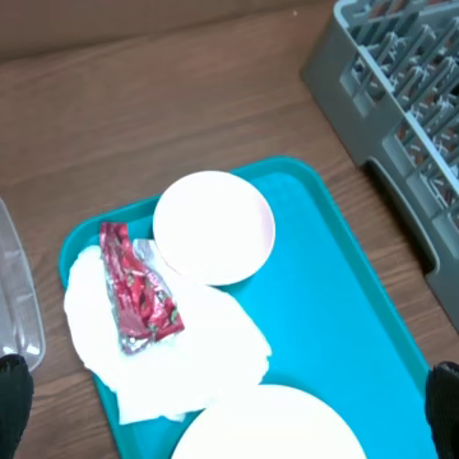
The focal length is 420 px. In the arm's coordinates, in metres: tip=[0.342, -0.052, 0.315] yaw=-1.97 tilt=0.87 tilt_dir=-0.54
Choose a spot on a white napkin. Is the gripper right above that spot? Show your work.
White napkin: at (208, 362)
Spot straight below the gripper: (173, 397)
Gap right in the picture ~ 0.031 m
Gap up in the picture ~ 0.030 m
Picture right, in the arm's axes = (cos(yaw), sin(yaw)) = (cos(-1.97), sin(-1.97)) = (-0.389, -0.921)
Picture up, in the arm's axes = (-sin(yaw), cos(yaw)) = (0.921, -0.389)
Move = gap right * picture right + gap up * picture up = 0.031 * (-0.389, -0.921) + 0.030 * (0.921, -0.389) = (0.016, -0.040) m
Goal = tip + move = (0.342, -0.052) + (0.016, -0.040) = (0.358, -0.092) m
Distance to move = sqrt(0.016**2 + (-0.040)**2) = 0.043 m
Lined up (within 0.02 m)? 0.043 >= 0.02, so no
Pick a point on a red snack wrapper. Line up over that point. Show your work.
Red snack wrapper: at (145, 313)
Spot straight below the gripper: (173, 397)
Gap right in the picture ~ -0.030 m
Gap up in the picture ~ 0.073 m
Picture right, in the arm's axes = (cos(yaw), sin(yaw)) = (cos(-1.97), sin(-1.97)) = (-0.389, -0.921)
Picture up, in the arm's axes = (-sin(yaw), cos(yaw)) = (0.921, -0.389)
Move = gap right * picture right + gap up * picture up = -0.030 * (-0.389, -0.921) + 0.073 * (0.921, -0.389) = (0.079, -0.001) m
Goal = tip + move = (0.342, -0.052) + (0.079, -0.001) = (0.421, -0.053) m
Distance to move = sqrt(0.079**2 + (-0.001)**2) = 0.079 m
Already lined up (within 0.02 m)? 0.079 >= 0.02, so no
